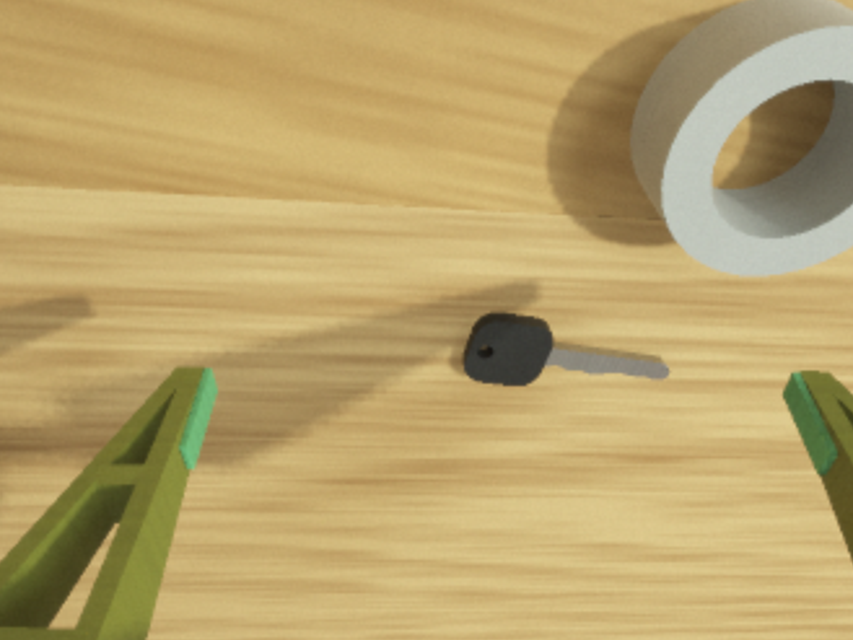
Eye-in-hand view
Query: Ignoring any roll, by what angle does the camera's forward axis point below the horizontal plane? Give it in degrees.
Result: 50
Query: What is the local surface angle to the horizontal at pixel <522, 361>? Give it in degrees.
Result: 0
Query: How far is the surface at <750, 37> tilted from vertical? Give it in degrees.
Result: 1
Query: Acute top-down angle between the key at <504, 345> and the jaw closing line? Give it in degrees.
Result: 14
